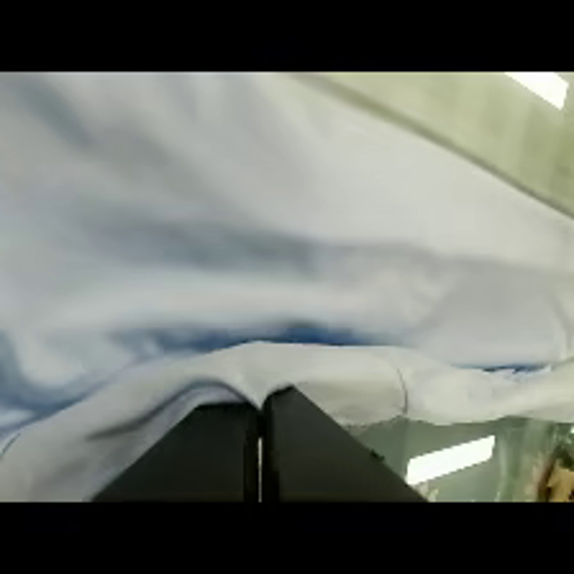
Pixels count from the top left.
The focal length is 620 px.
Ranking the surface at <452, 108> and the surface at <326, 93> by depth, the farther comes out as the surface at <452, 108>.
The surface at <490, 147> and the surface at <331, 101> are 18.3 centimeters apart.
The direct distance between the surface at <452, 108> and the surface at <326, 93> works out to 13.0 centimeters.
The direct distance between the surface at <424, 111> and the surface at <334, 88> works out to 8.9 centimeters.
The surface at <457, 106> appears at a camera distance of 42.1 centimeters.
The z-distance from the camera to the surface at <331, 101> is 33.2 centimeters.
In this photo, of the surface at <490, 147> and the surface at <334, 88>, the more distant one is the surface at <490, 147>.
